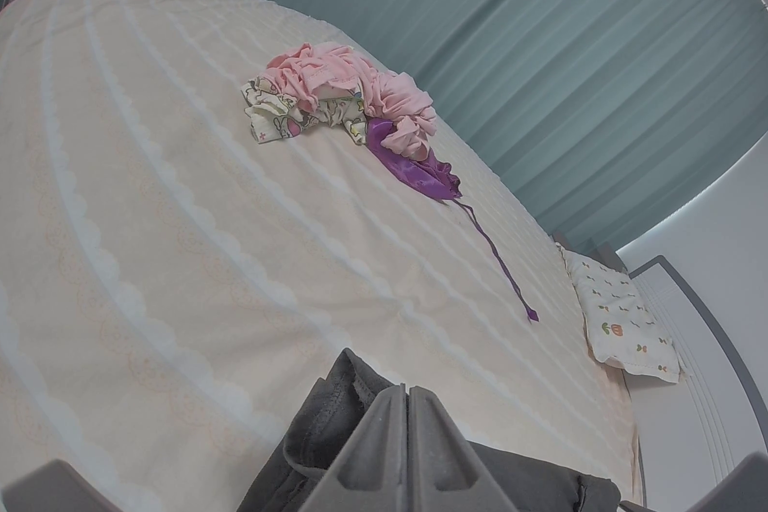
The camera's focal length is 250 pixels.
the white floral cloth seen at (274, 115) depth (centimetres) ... 23.9
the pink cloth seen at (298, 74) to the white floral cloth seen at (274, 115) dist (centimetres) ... 7.4
